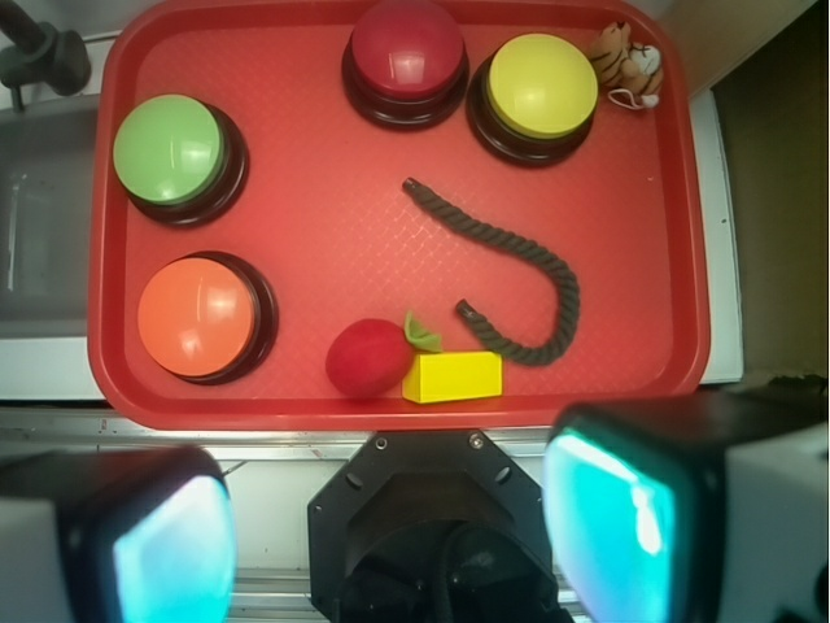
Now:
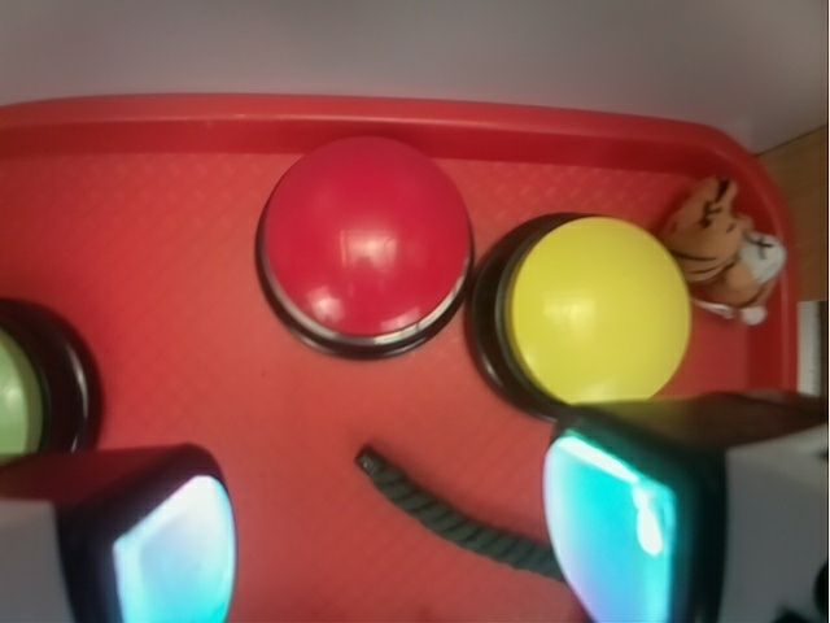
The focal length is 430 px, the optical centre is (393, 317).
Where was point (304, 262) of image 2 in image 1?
[374, 55]
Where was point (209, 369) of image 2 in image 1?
[314, 140]
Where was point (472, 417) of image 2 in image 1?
[473, 165]
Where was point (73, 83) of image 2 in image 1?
out of view
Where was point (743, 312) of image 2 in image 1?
[643, 98]
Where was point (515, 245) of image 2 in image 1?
[491, 57]
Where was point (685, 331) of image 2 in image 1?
[593, 90]
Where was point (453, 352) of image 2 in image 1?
[460, 127]
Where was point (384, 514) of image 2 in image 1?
[421, 223]
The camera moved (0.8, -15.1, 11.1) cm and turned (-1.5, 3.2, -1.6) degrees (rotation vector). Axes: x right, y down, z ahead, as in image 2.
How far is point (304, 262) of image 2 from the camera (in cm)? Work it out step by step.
Match in image 1: (374, 55)
Lens distortion: too large to triangulate
Estimated depth ≈ 14.2 cm
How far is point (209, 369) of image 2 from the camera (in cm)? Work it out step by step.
Match in image 1: (314, 140)
Lens distortion: small
Corrected for the turn = (314, 140) rotated by (1.5, -3.2, 1.6) degrees = (293, 122)
Parallax in y = 122 − 369 = -247 px
Pixels from centre = 122 − 317 = -195 px
Depth = (focal length × move down − pixels from centre × move ahead) / parallax = (430 × (-15.1) − (-195) × 11.1) / (-247) = (-6493 − (-2164.5)) / (-247) = -4328.5 / (-247) = 17.5 cm
